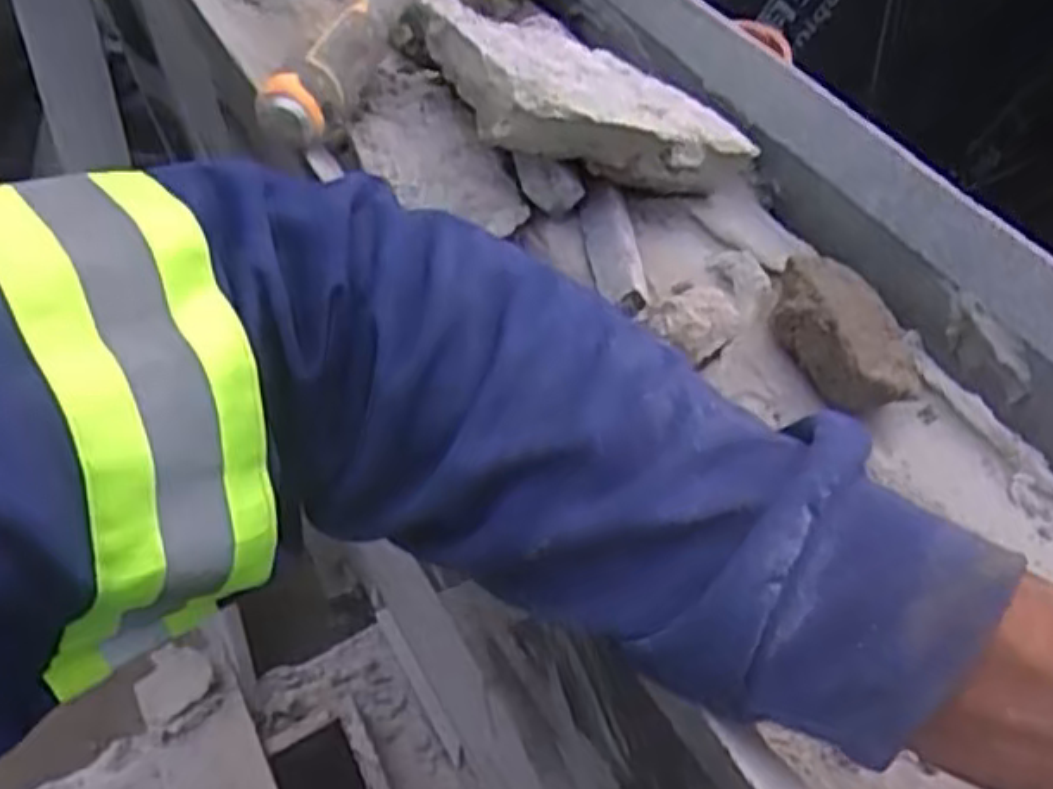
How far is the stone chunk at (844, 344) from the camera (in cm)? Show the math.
Endpoints: (795, 255), (911, 398)
Actual span ≈ 6.9 cm
Apparent span = √((911 − 795)² + (398 − 255)²) = 184 px
Focal length ≈ 1060 px
Distance from the camera = focal length × actual span / apparent span = 1060 × 6.9 / 184 = 39.8 cm
